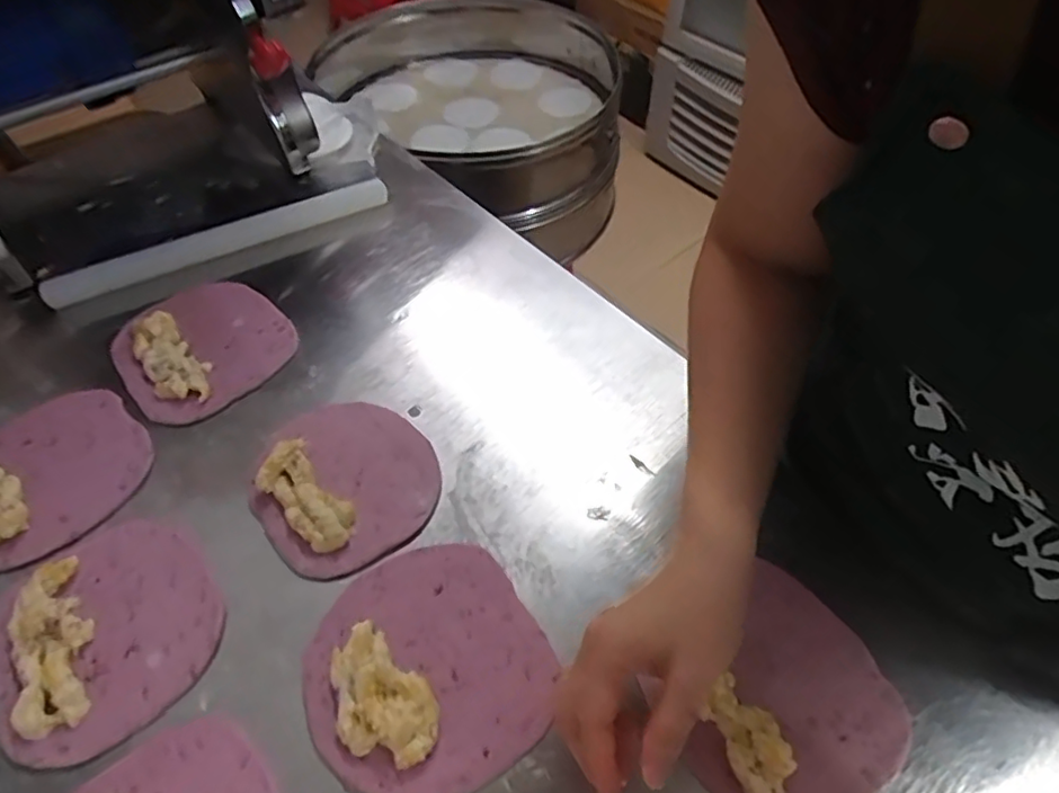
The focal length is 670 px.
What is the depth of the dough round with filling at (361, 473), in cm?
49.3
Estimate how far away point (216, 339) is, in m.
0.565
